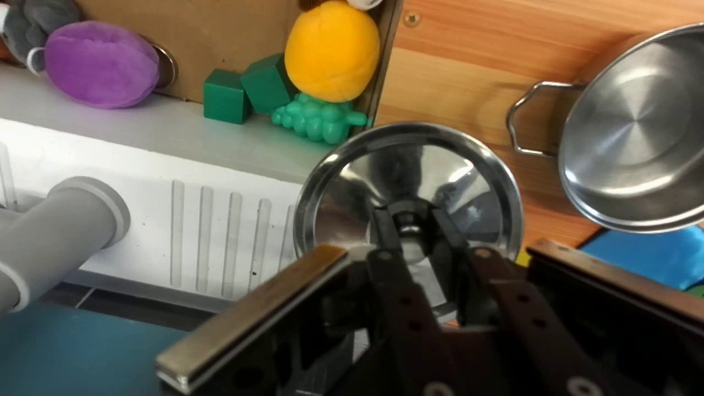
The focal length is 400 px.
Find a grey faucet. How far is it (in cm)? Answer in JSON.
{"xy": [60, 219], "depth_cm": 23.3}
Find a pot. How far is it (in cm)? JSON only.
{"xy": [638, 121], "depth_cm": 20.4}
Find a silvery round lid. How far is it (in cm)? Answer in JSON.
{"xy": [352, 192], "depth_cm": 17.8}
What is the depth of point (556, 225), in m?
0.25
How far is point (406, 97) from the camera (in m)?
0.22
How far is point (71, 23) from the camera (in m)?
0.29
